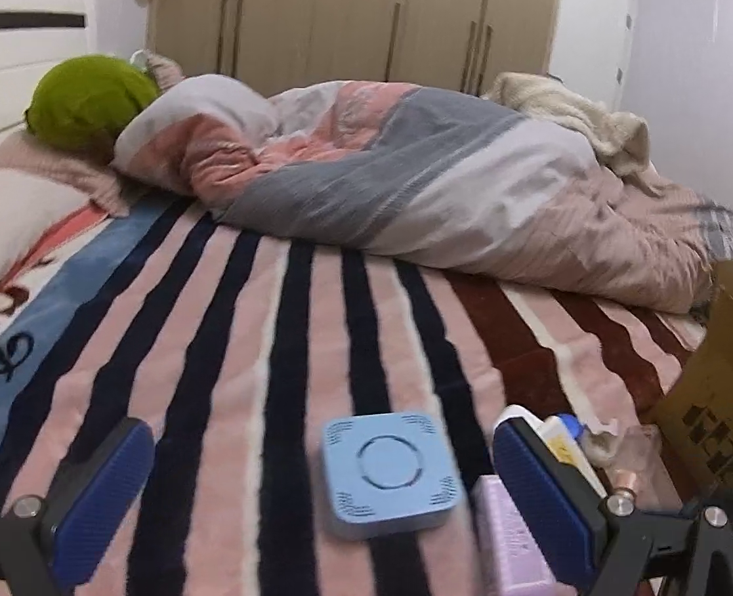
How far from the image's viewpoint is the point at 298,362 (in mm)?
332

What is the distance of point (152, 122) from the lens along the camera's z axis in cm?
48.3

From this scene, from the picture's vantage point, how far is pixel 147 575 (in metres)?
0.157

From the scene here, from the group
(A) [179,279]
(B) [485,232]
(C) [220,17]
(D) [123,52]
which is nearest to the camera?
(A) [179,279]

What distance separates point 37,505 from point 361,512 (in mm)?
182

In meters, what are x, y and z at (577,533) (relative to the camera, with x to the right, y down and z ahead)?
(0.046, 0.048, 0.065)

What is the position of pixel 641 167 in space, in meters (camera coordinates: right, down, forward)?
(0.711, -0.328, 0.813)

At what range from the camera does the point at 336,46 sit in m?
1.729

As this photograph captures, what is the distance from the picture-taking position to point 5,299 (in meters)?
0.297

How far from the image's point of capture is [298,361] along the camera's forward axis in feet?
1.094

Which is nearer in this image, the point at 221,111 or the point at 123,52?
the point at 221,111

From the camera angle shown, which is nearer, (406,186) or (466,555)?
(466,555)

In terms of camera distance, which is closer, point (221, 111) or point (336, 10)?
point (221, 111)

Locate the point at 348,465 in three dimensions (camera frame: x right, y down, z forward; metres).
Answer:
(-0.010, 0.102, 0.231)

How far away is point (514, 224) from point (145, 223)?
502mm

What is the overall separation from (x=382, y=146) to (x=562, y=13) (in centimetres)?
266.6

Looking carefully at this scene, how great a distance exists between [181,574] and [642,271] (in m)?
0.636

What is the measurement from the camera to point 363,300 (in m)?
0.434

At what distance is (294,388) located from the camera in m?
0.308

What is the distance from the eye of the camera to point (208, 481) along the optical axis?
0.222 metres

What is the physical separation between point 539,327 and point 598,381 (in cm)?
9.9

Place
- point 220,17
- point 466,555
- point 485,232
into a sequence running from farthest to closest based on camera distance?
1. point 220,17
2. point 485,232
3. point 466,555

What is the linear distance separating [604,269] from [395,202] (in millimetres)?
306
